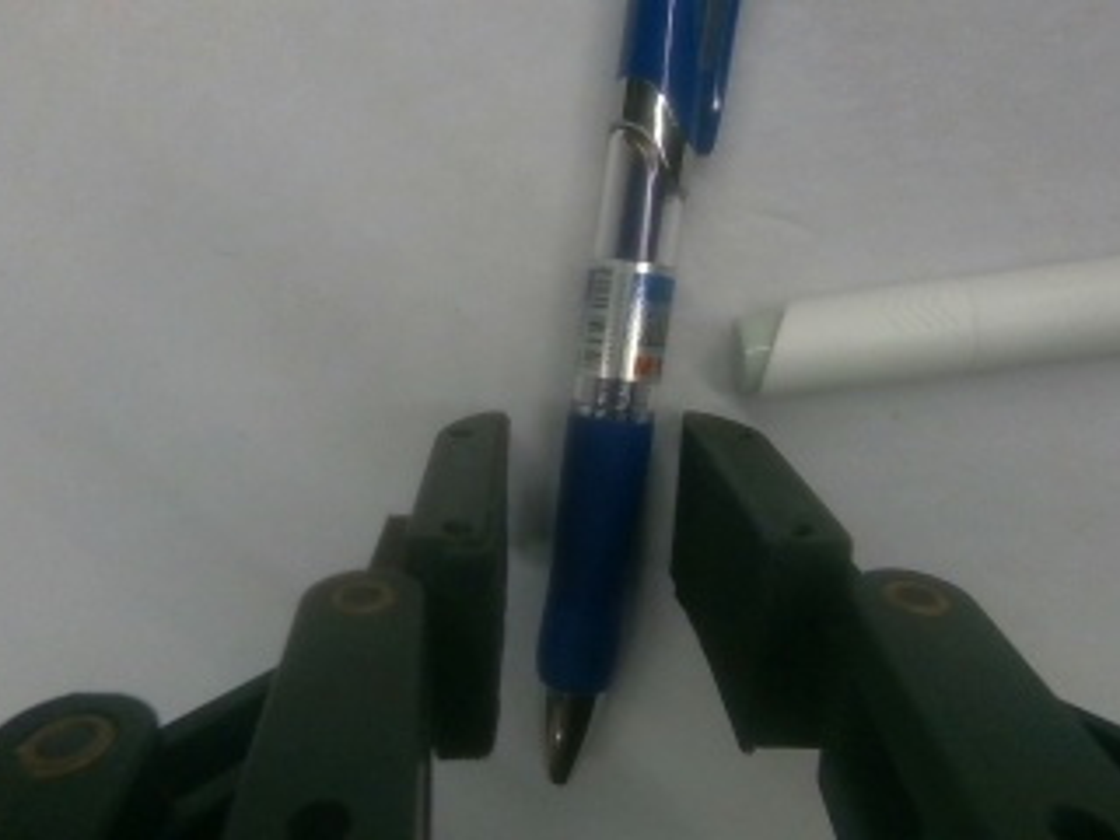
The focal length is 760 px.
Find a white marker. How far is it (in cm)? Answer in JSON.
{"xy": [1009, 316], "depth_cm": 9.9}
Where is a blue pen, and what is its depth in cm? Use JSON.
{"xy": [638, 264], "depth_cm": 10.4}
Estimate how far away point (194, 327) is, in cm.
12.1
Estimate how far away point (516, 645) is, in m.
0.12
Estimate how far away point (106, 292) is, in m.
0.12
